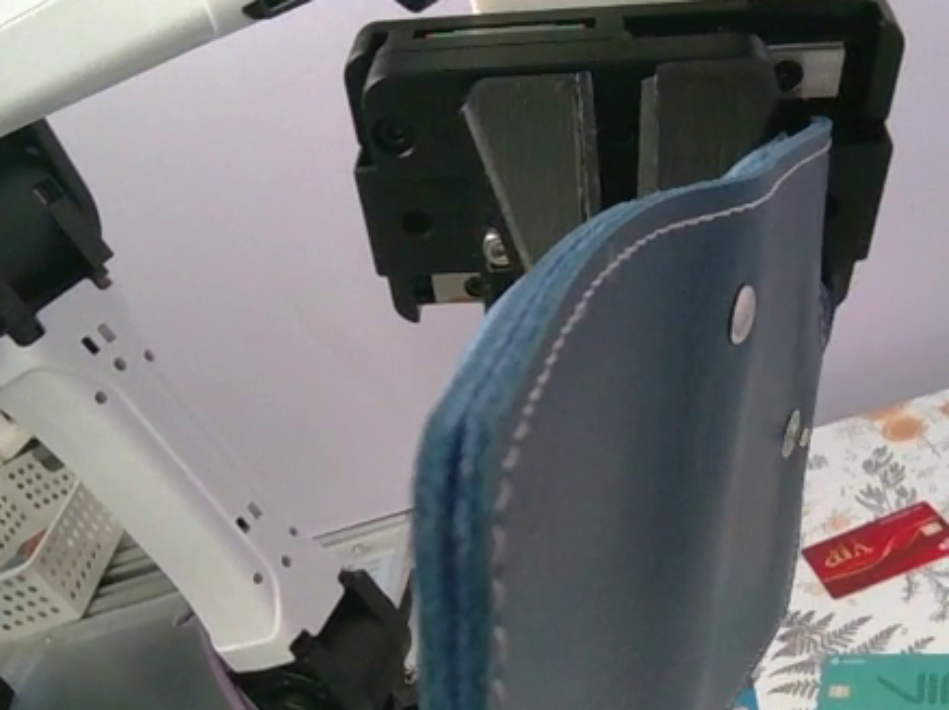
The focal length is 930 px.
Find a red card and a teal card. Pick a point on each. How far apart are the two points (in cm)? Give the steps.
Red card: pixel (898, 544), depth ≈ 57.3 cm
Teal card: pixel (891, 691), depth ≈ 48.9 cm
Offset in the image plane ≈ 8.2 cm
Depth offset = 57.3 - 48.9 = 8.4 cm
Straight-line distance = √(offset in the image plane² + depth offset²) = √(8.2² + 8.4²) = 11.7 cm
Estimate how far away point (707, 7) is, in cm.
16.6
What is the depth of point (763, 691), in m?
0.522
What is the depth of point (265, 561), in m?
0.442
